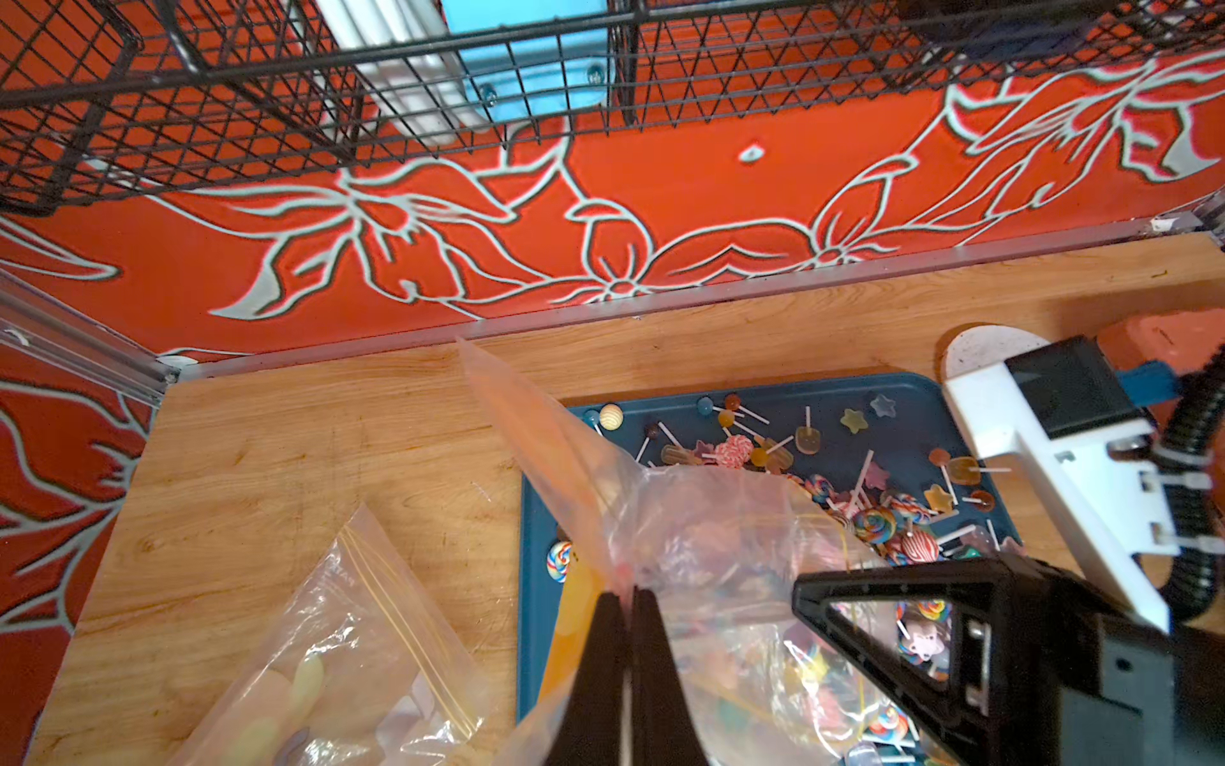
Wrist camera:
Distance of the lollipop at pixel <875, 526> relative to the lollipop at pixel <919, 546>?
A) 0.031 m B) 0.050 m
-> A
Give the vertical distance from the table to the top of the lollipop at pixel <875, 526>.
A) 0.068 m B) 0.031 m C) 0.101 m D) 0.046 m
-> D
